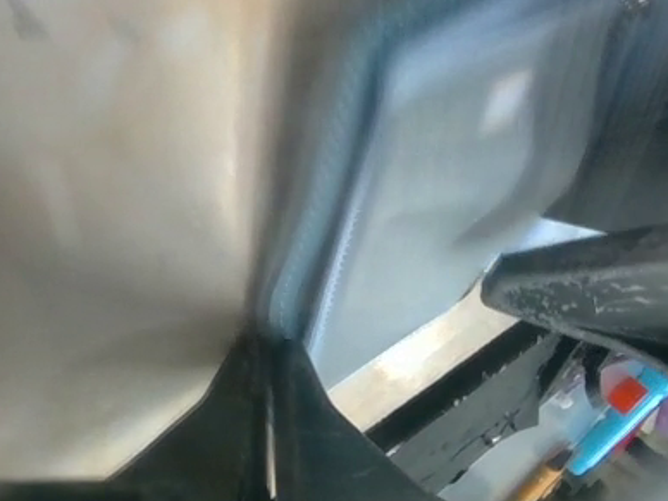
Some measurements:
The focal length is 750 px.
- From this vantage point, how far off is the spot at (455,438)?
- I'd say 33.3 cm.
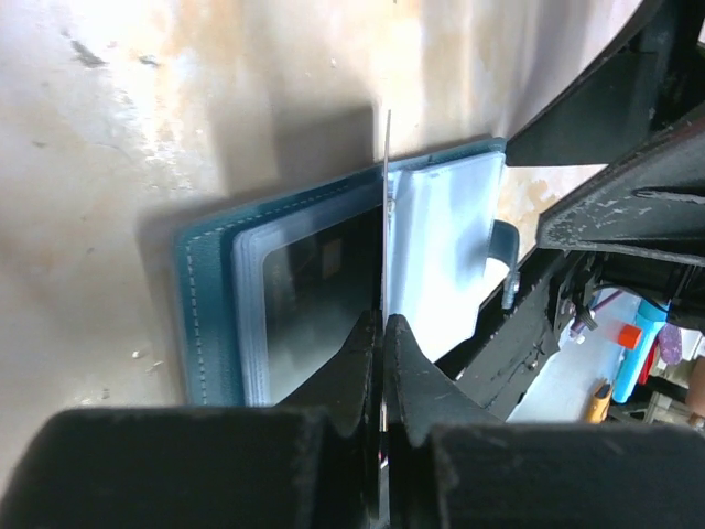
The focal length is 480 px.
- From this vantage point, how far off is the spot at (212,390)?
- I'd say 13.7 cm.
